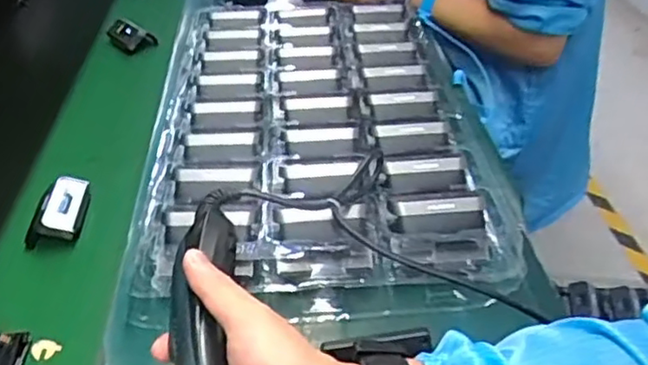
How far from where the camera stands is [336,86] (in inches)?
27.46

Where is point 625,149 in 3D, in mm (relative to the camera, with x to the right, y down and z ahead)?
(730, -80, 1582)

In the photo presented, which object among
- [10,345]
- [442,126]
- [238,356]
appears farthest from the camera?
[442,126]

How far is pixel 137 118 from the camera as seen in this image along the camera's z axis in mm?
814

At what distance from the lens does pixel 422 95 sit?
645 millimetres

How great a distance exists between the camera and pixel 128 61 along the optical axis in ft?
2.911

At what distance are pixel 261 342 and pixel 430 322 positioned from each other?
17.8cm

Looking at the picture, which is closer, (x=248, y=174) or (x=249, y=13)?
(x=248, y=174)

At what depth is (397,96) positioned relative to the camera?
0.648 meters

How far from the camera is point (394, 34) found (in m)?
0.774

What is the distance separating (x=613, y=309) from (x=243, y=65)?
65.3cm

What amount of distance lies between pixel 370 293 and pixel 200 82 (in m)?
0.322

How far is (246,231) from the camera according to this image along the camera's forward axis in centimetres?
50.3

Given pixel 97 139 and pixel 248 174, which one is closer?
pixel 248 174

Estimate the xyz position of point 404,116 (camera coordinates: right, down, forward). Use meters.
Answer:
(0.079, -0.065, 0.637)

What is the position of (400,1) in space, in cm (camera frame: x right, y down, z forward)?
(10.1, -23.9, 84.7)

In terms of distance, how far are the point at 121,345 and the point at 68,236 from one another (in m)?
0.145

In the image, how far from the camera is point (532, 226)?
1.176 m

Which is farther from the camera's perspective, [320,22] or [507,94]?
[507,94]

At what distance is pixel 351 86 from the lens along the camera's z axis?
0.709 metres

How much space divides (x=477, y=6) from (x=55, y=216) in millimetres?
586

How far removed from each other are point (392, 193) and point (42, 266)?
30.7 cm

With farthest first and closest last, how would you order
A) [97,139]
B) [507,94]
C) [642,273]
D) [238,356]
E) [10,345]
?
[642,273] > [507,94] > [97,139] > [10,345] > [238,356]
